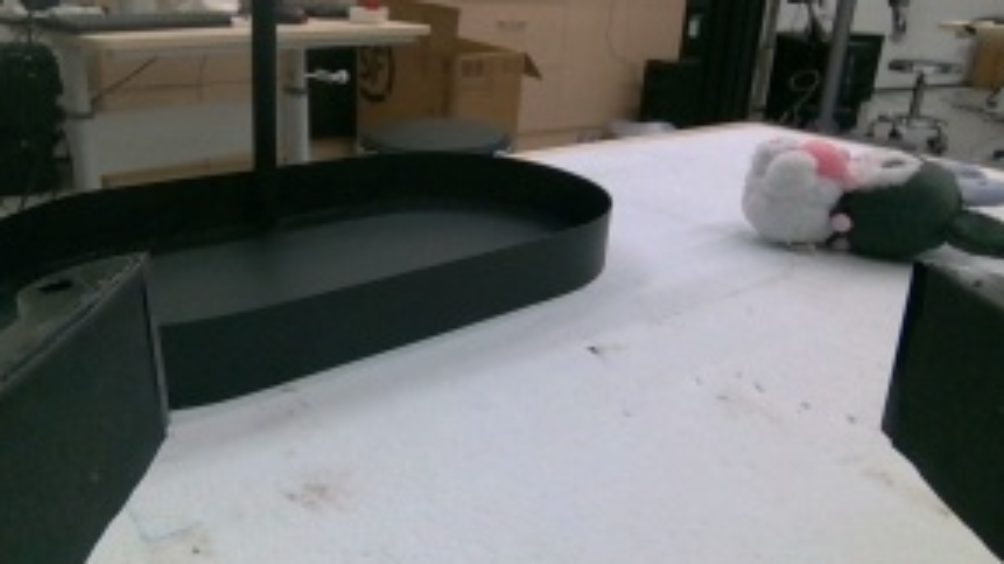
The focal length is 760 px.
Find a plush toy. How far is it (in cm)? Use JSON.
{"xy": [876, 201], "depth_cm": 38.0}
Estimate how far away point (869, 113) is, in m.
4.153
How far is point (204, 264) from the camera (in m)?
0.349
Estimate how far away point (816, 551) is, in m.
0.189
